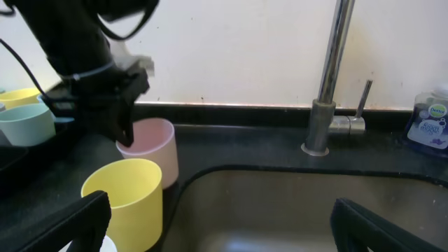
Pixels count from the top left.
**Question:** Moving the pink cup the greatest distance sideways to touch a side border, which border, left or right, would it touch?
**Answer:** right

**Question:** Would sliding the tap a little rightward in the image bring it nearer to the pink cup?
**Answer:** no

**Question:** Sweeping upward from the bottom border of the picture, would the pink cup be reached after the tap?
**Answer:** no

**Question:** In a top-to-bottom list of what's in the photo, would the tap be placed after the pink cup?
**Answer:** no

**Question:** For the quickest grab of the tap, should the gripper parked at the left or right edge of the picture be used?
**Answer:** right

